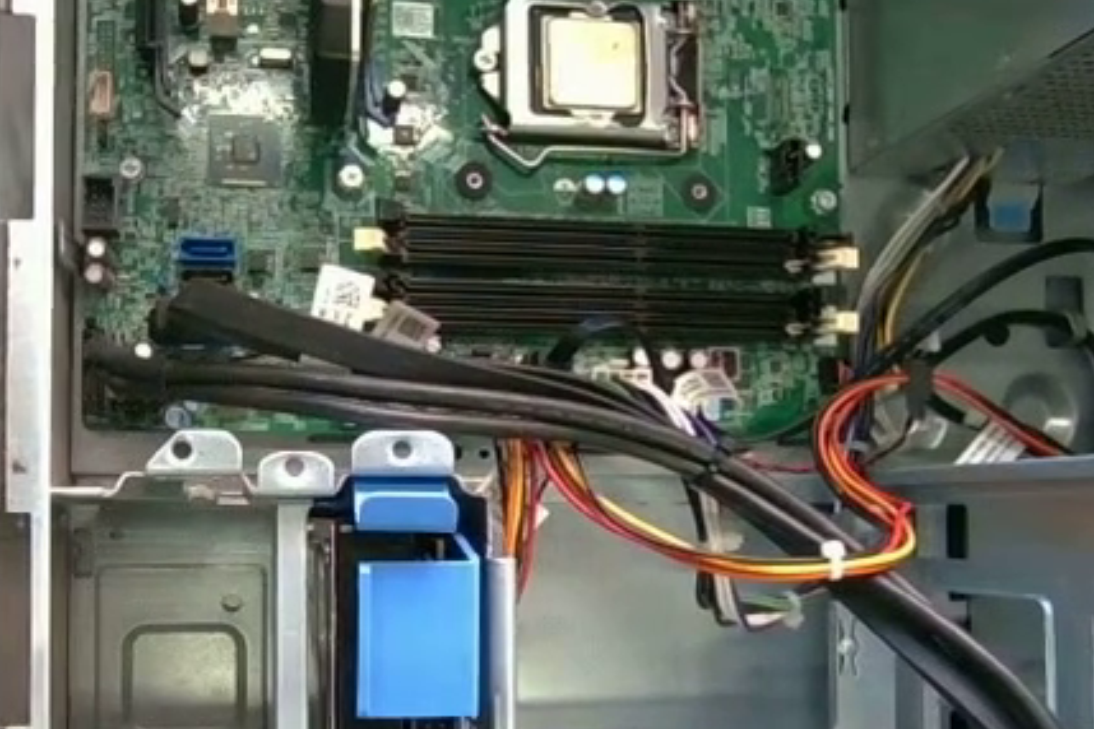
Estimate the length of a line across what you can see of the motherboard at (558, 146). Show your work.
Actual size: about 24.5 cm
Opposite edges: (82, 146), (837, 146)
Size in pixels = 837 - 82 = 755 px
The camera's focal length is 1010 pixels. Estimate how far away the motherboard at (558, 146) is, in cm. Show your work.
Depth = focal length * actual size / size in pixels = 1010 * 24.5 / 755 = 32.8 cm
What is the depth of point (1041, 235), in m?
0.354
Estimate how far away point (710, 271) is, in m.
0.322
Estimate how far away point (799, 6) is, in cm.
33.6
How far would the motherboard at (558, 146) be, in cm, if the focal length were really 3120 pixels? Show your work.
Depth = focal length * actual size / size in pixels = 3120 * 24.5 / 755 = 101.2 cm
